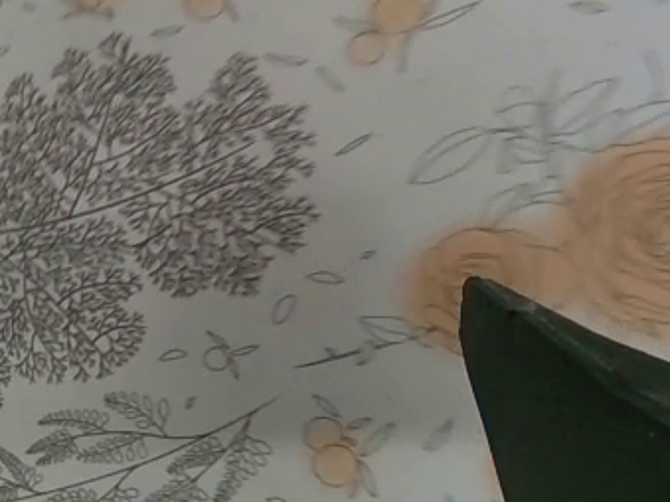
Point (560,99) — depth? 18.5 cm.
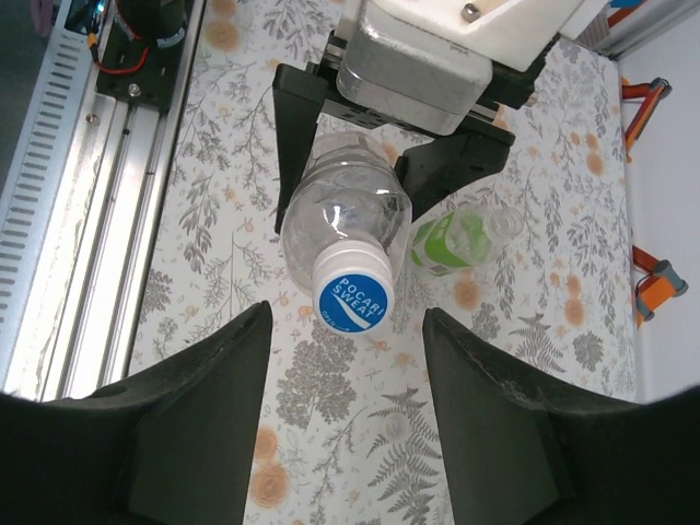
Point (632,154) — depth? 78.1 cm.
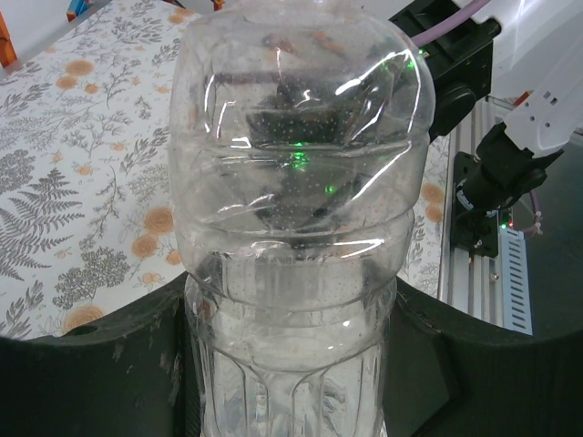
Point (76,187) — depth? 46.0 cm.
